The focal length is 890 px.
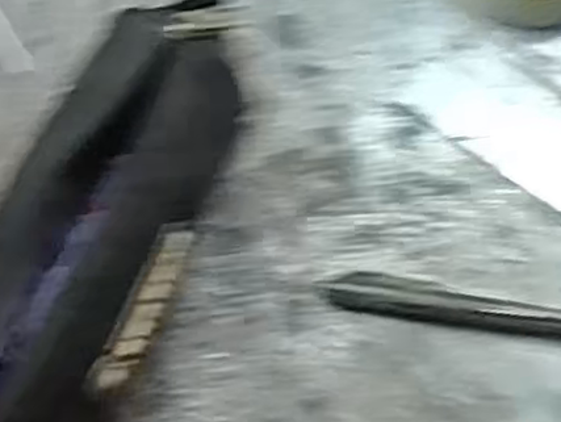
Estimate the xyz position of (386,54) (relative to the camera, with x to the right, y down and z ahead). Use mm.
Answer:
(51, -74, 423)

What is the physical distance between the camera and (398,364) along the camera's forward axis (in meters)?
0.357

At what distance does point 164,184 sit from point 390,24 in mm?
154

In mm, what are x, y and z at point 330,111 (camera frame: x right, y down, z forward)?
(23, -46, 410)

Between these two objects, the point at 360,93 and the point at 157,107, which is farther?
the point at 360,93

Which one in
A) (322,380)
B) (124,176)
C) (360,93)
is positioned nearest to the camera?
(124,176)

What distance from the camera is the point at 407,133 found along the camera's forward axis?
15.90 inches

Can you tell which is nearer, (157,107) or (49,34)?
(157,107)

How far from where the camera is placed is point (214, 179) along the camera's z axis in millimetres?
394

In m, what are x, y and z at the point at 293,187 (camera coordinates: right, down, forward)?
(0.006, -0.011, 0.394)

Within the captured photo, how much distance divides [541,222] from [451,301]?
53 millimetres

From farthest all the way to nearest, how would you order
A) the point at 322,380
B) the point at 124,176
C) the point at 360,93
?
the point at 360,93, the point at 322,380, the point at 124,176

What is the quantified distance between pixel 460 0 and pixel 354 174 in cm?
10.8

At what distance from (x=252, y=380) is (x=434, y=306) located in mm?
79

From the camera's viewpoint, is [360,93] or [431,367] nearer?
[431,367]

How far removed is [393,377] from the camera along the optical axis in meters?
0.355

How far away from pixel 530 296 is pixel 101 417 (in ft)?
0.575

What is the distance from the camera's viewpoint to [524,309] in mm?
363

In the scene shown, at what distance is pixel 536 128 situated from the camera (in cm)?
40.1

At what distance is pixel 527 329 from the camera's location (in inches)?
14.18

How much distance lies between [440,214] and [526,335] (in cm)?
6.1

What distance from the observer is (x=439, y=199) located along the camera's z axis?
0.389 m

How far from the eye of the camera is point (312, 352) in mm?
360
